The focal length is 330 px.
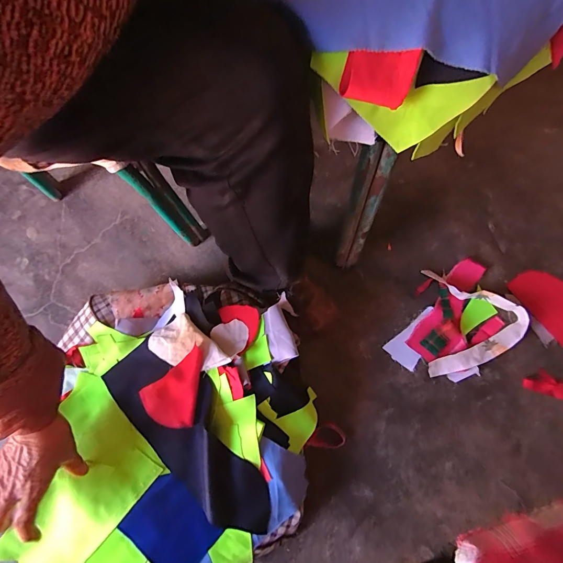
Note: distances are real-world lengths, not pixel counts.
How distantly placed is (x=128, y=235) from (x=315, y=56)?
0.548 m

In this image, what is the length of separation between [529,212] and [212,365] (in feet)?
2.181

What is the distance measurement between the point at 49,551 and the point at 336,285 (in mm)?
574

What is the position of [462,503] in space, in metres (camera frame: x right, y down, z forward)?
(0.295, 0.362, 0.545)

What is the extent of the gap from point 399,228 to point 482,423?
0.369 m

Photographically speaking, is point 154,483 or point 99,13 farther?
point 154,483

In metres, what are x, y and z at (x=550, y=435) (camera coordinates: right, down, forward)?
(0.452, 0.259, 0.563)

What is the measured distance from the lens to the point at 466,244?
2.094 feet

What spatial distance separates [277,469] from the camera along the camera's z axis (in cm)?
48.5

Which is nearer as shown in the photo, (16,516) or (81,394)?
(16,516)

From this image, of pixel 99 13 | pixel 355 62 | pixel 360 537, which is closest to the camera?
pixel 99 13

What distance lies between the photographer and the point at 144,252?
0.674m

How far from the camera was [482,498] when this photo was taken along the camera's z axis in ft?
1.793

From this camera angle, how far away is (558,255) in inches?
24.66

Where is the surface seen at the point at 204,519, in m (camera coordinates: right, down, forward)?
(-0.110, 0.341, 0.479)

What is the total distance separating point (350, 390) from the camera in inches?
23.12

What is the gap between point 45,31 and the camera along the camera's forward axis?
0.184 meters

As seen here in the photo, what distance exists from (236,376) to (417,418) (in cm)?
33.0

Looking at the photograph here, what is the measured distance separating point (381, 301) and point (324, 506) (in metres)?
0.362

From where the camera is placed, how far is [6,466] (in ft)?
1.300

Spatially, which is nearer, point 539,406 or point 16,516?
point 16,516

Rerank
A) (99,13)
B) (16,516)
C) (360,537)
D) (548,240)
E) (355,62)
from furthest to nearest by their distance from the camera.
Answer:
(548,240)
(360,537)
(16,516)
(355,62)
(99,13)

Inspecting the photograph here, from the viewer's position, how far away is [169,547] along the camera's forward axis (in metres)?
0.463
